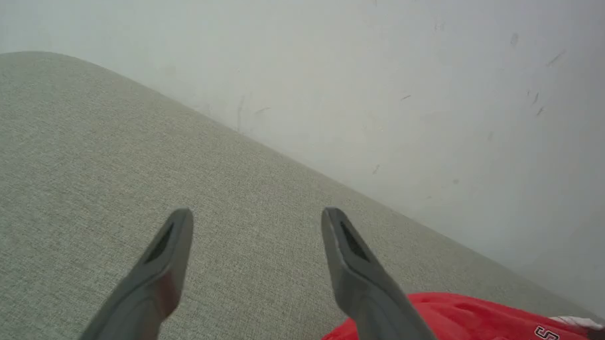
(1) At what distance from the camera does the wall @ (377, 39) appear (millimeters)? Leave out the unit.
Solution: 492
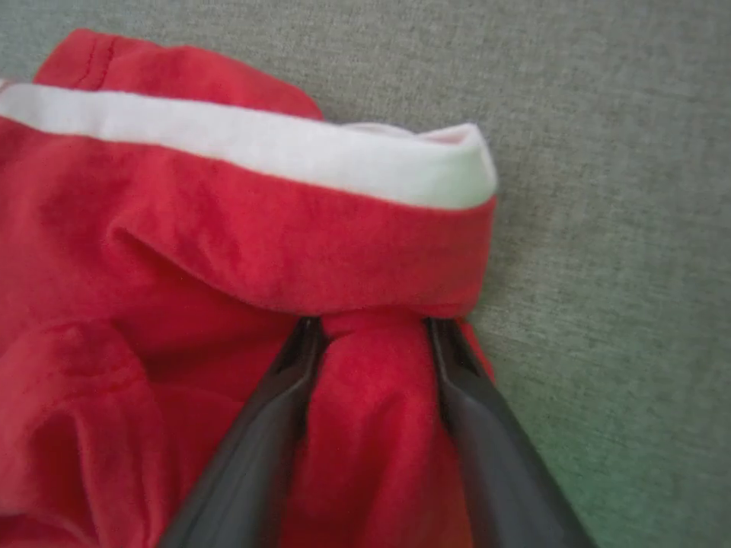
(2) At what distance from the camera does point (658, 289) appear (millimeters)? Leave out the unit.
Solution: 87
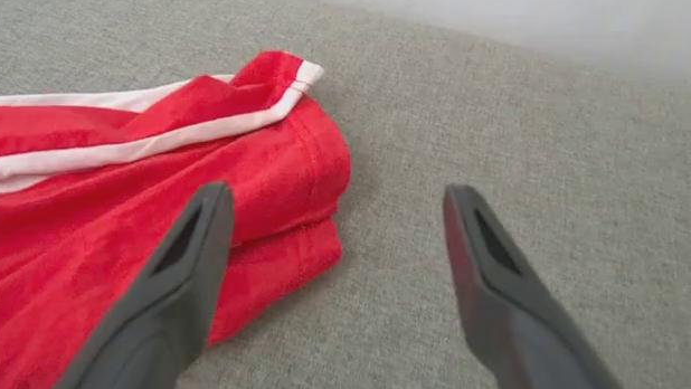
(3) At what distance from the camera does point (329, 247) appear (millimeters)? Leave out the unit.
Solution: 233
